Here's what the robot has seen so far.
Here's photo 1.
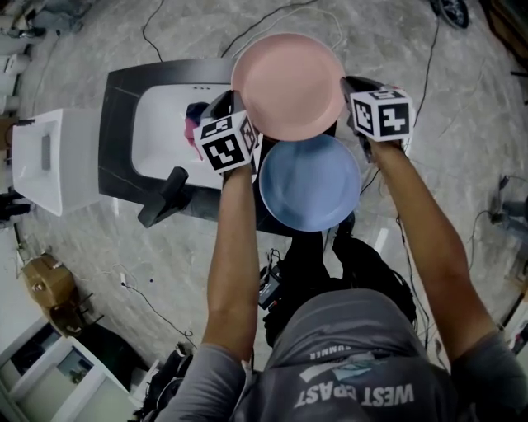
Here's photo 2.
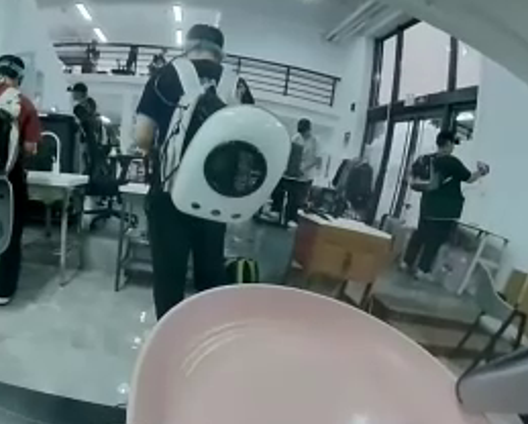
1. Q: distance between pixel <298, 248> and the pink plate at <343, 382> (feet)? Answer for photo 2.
7.4 feet
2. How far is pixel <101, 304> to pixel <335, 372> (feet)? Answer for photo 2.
6.3 feet
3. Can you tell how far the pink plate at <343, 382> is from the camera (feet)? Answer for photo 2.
0.7 feet
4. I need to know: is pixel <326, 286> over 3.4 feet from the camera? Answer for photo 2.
yep
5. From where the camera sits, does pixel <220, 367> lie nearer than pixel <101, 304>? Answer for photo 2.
yep
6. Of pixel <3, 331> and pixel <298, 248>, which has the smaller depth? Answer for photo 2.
pixel <3, 331>
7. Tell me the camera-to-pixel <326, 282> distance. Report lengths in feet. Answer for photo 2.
8.3 feet
